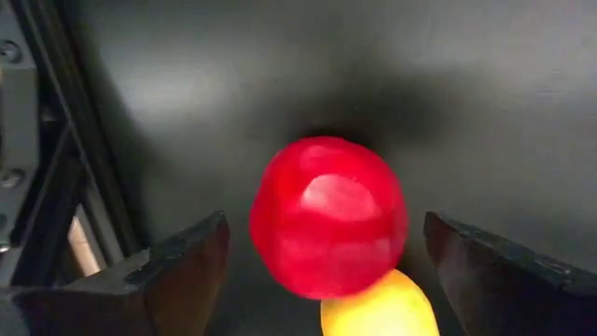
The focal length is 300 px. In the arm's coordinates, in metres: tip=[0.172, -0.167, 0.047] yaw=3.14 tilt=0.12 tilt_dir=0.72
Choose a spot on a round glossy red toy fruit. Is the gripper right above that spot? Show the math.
Round glossy red toy fruit: pixel (330, 222)
Where the gripper would land: (329, 223)
Offset right in the picture ≈ 0.000 m
Offset up in the picture ≈ 0.001 m
Picture right, in the arm's axes = (cos(yaw), sin(yaw)) = (cos(3.14), sin(3.14)) = (-1.000, 0.002)
Picture up, in the arm's axes = (-sin(yaw), cos(yaw)) = (-0.002, -1.000)
Move = offset right · picture right + offset up · picture up = 0.000 · (-1.000, 0.002) + 0.001 · (-0.002, -1.000) = (0.000, -0.001) m
New position = tip + move = (0.172, -0.167) + (0.000, -0.001) = (0.172, -0.168) m
Distance to move = √(0.000² + (-0.001)²) = 0.001 m
Lined up (within 0.02 m)? 0.001 < 0.02, so yes
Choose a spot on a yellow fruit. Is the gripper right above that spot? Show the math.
Yellow fruit: pixel (388, 311)
Where the gripper would land: (329, 223)
Offset right in the picture ≈ 0.029 m
Offset up in the picture ≈ -0.054 m
Picture right, in the arm's axes = (cos(yaw), sin(yaw)) = (cos(3.14), sin(3.14)) = (-1.000, 0.002)
Picture up, in the arm's axes = (-sin(yaw), cos(yaw)) = (-0.002, -1.000)
Move = offset right · picture right + offset up · picture up = 0.029 · (-1.000, 0.002) + (-0.054) · (-0.002, -1.000) = (-0.029, 0.054) m
New position = tip + move = (0.172, -0.167) + (-0.029, 0.054) = (0.143, -0.113) m
Distance to move = √((-0.029)² + 0.054²) = 0.061 m
Lined up (within 0.02 m)? 0.061 ≥ 0.02, so no
